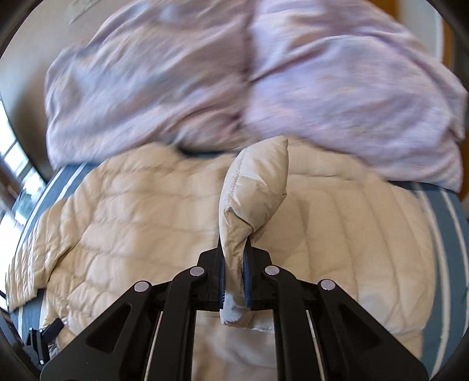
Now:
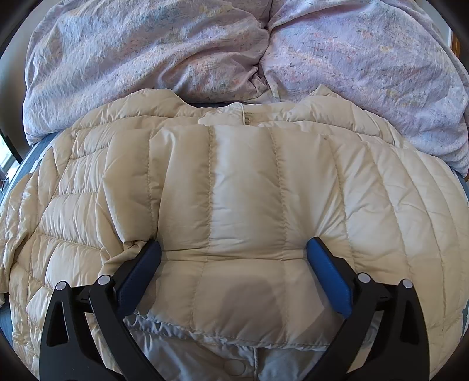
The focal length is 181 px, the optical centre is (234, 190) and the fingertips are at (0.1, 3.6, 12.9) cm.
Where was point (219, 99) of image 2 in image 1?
[209, 149]
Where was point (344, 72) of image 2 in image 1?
[308, 119]
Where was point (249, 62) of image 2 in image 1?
[231, 116]
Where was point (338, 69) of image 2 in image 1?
[303, 117]
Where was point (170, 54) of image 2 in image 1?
[170, 114]
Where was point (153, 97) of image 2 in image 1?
[160, 155]
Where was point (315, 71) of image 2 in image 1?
[284, 122]
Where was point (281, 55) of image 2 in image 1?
[256, 109]
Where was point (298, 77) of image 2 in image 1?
[269, 128]
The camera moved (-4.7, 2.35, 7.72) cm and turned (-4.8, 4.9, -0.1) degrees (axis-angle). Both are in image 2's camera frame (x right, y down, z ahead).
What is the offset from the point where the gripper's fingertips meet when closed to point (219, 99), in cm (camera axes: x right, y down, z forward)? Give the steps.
Same point in image 1: (209, 149)
Lens distortion: too large to triangulate
Estimated depth ≈ 21.1 cm
Right of the camera ≈ -1.9 cm
Down from the camera ≈ -11.7 cm
Offset = (right, down, depth) - fingertips = (-1.9, -11.7, 21.1) - (0.1, 3.6, 12.9) = (-2.0, -15.3, 8.2) cm
Is that point where the fingertips would close? no
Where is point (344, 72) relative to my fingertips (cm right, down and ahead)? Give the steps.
Same point in image 1: (308, 119)
Lens distortion: too large to triangulate
Estimated depth ≈ 16.0 cm
Right of the camera ≈ 13.9 cm
Down from the camera ≈ -14.9 cm
Offset = (right, down, depth) - fingertips = (13.9, -14.9, 16.0) - (0.1, 3.6, 12.9) = (13.8, -18.5, 3.1) cm
Is that point where the fingertips would close? no
